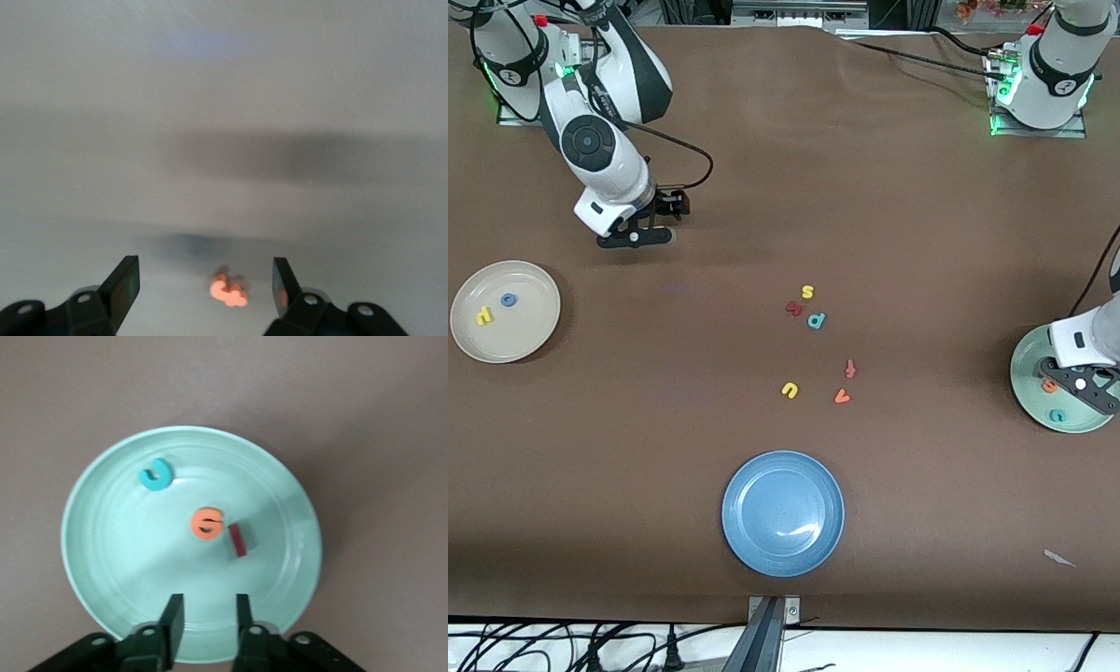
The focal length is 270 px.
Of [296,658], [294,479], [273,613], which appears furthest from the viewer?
[273,613]

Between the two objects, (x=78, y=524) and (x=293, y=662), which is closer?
(x=293, y=662)

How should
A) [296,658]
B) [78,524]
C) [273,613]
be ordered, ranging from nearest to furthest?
[296,658] → [78,524] → [273,613]

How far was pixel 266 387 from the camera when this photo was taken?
7.68 inches

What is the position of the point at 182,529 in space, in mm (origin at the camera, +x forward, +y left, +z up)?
(220, 36, -18)

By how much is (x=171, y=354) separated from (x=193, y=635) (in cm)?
22.8

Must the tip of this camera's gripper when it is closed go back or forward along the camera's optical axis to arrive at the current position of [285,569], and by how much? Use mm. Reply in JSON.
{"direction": "forward", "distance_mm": 56}

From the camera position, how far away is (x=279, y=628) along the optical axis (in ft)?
0.735

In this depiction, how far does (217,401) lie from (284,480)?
0.249ft

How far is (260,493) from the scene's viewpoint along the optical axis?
206 mm

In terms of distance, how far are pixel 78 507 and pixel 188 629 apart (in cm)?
13.9

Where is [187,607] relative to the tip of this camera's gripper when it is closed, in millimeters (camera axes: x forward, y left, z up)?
(74, 24, -26)

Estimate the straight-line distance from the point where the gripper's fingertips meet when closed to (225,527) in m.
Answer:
0.071

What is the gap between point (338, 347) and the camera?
0.187m

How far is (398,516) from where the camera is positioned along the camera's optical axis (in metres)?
0.219

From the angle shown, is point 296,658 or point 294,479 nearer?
point 296,658

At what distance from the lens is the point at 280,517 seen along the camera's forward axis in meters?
0.210

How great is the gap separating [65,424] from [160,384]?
0.079 metres

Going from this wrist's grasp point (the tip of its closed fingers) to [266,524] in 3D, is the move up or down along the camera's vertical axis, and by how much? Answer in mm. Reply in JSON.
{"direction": "up", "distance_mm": 48}

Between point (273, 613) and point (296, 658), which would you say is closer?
point (296, 658)

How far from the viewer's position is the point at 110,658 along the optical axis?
106mm

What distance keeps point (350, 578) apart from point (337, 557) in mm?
24

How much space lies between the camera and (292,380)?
0.193 meters

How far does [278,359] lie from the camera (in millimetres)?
190

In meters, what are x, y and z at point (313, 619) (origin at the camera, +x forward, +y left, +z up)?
(0.246, -0.079, -0.103)

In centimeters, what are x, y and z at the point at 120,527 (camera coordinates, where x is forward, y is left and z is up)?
(22.0, 8.6, -1.7)

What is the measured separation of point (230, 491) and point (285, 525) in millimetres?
50
